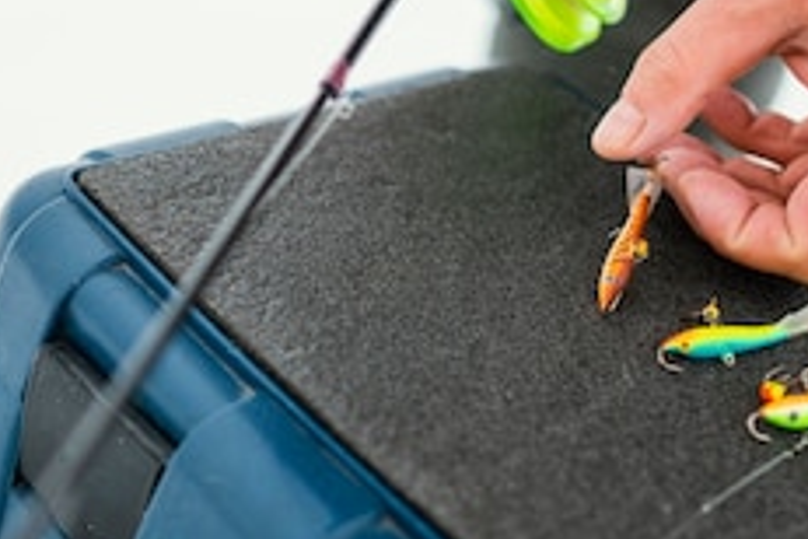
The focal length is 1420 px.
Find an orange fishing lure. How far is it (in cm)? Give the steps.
Position in the image: (627, 239)
Edges: (603, 309), (648, 169)
Span in pixels = sqrt((648 - 603)^2 + (309 - 169)^2) = 147 px
Actual span ≈ 4.0 cm
Distance from the camera = focal length * actual span / span in pixels = 1420 * 4.0 / 147 = 38.6 cm
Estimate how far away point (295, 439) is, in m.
0.336
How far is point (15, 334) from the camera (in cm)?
38.1
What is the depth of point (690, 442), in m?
0.351
